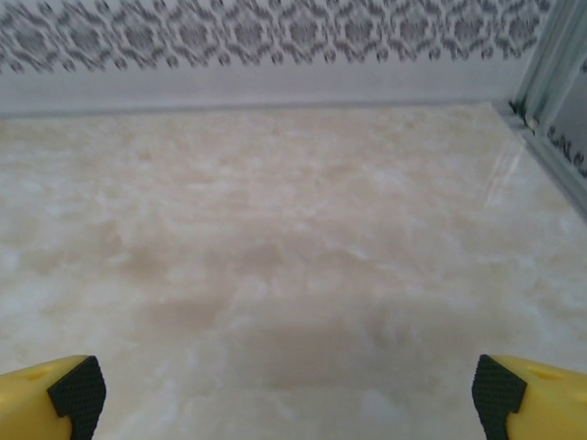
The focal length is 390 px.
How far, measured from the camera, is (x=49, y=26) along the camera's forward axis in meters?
0.41

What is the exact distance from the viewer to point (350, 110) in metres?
0.44

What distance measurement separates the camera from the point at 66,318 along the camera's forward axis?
0.25 m

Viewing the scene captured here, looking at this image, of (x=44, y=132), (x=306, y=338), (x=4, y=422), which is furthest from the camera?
(x=44, y=132)

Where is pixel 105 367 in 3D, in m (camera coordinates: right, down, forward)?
(-0.110, 0.087, 0.222)

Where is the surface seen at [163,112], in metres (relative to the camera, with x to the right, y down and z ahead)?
(-0.151, -0.124, 0.446)

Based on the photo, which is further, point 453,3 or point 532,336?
point 453,3

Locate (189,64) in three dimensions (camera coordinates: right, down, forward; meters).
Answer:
(-0.120, -0.179, 0.445)

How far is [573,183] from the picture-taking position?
36.2 centimetres

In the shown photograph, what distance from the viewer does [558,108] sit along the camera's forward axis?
1.451ft

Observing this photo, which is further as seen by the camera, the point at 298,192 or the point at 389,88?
the point at 389,88

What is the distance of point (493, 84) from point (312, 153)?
261mm

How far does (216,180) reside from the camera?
0.35 metres

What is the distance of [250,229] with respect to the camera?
0.994 feet

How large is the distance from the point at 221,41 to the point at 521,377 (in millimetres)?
440

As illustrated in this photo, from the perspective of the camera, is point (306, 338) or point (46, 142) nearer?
point (306, 338)

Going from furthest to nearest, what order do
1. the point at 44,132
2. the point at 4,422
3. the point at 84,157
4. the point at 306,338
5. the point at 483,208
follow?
the point at 44,132 → the point at 84,157 → the point at 483,208 → the point at 306,338 → the point at 4,422

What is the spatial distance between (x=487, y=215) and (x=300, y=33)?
27.4 centimetres

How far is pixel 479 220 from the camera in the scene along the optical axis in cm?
30.9

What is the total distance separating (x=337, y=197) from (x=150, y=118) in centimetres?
24.0

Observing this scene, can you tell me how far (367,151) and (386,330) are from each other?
0.646 ft

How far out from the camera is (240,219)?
0.31 metres

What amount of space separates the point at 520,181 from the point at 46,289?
390 millimetres
